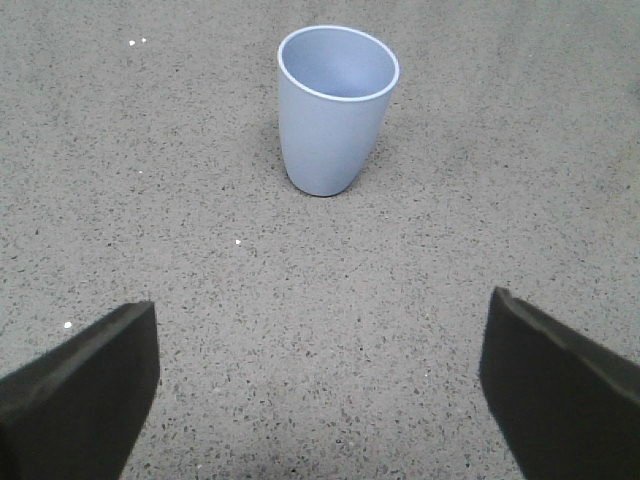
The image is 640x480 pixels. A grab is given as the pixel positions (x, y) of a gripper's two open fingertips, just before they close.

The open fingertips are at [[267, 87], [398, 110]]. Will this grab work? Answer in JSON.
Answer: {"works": true}

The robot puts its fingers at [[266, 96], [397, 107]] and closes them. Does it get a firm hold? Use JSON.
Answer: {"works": true}

